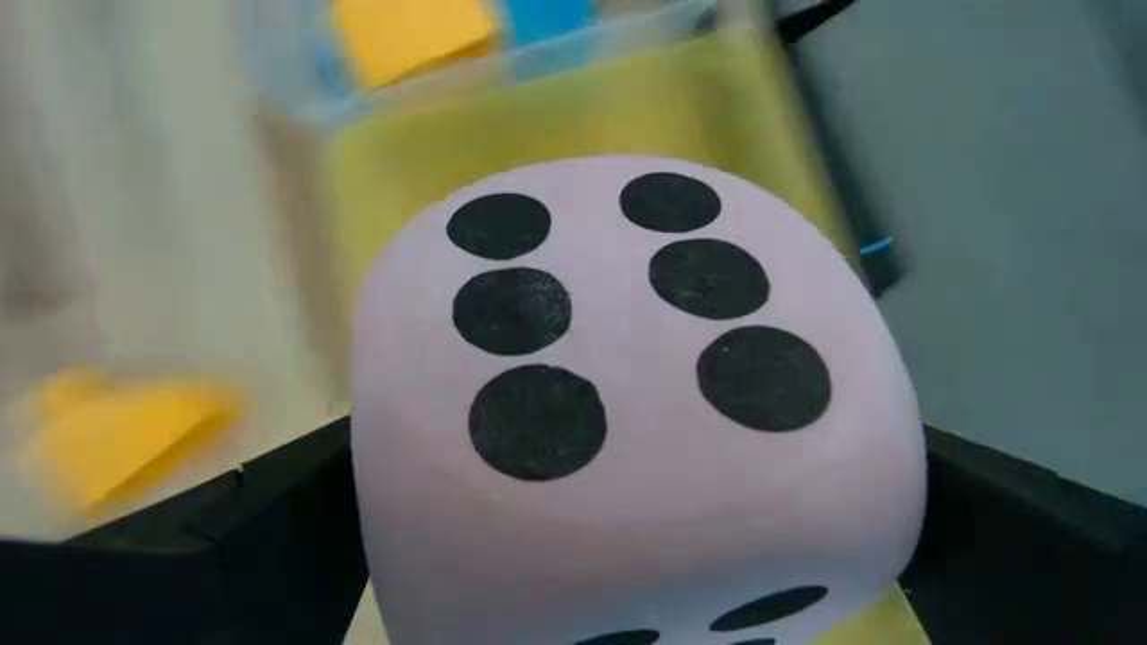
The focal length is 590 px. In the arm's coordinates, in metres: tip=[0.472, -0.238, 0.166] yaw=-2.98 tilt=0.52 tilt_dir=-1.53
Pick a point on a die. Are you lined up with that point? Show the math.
Die: at (638, 439)
Where the gripper would land: (629, 424)
Offset right in the image ~ -0.005 m
Offset up in the image ~ -0.001 m
Image right, in the arm's axes = (cos(yaw), sin(yaw)) = (cos(-2.98), sin(-2.98)) = (-0.987, -0.161)
Image up, in the arm's axes = (-sin(yaw), cos(yaw)) = (0.161, -0.987)
Move = offset right * image right + offset up * image up = -0.005 * (-0.987, -0.161) + (-0.001) * (0.161, -0.987) = (0.005, 0.002) m
Target = tip + move = (0.472, -0.238) + (0.005, 0.002) = (0.477, -0.236) m
Distance to move = sqrt(0.005**2 + 0.002**2) = 0.005 m
Lined up (within 0.02 m)? 0.005 < 0.02, so yes
